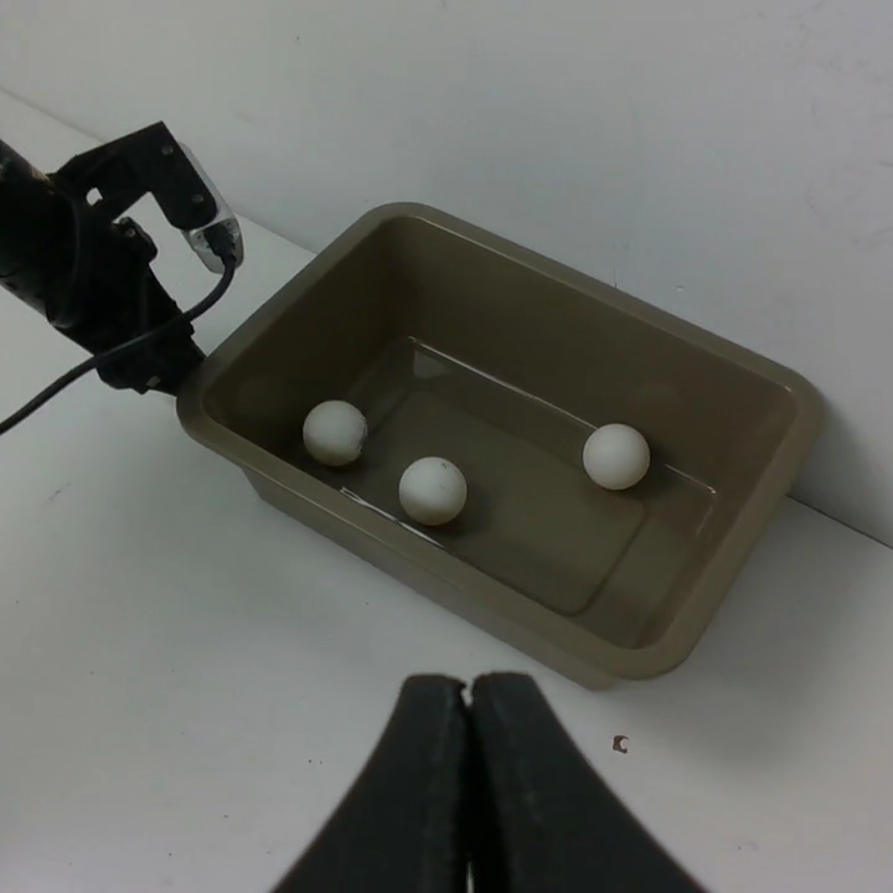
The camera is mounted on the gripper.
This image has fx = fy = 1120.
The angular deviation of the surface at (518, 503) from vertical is 90 degrees.
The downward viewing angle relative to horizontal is 52 degrees.
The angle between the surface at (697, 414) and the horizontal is 86 degrees.
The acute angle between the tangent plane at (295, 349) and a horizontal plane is 80 degrees.
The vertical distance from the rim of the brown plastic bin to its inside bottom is 9.6 centimetres.
